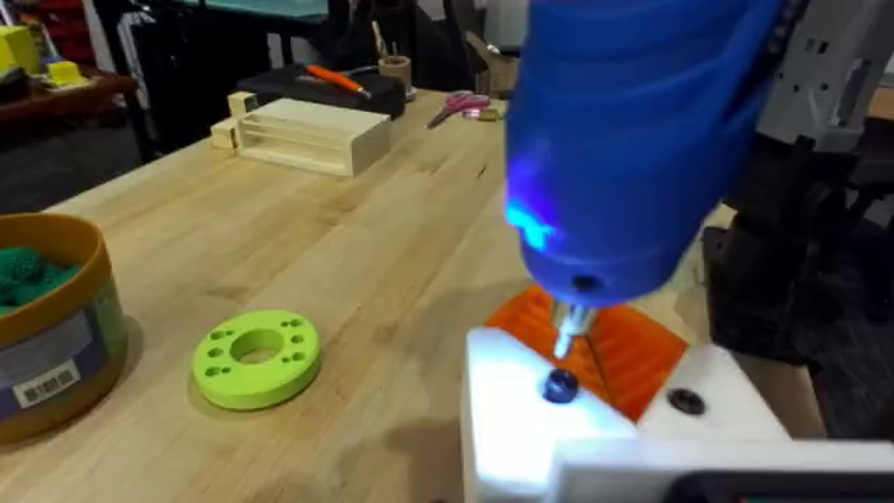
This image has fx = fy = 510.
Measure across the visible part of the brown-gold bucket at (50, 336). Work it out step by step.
Real size: about 14.6 cm
Edge pixels: (64, 215), (64, 424)
Size in the image = 424 - 215 = 209 px
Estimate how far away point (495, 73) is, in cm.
151.5
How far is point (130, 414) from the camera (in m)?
0.342
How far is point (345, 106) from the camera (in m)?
0.759
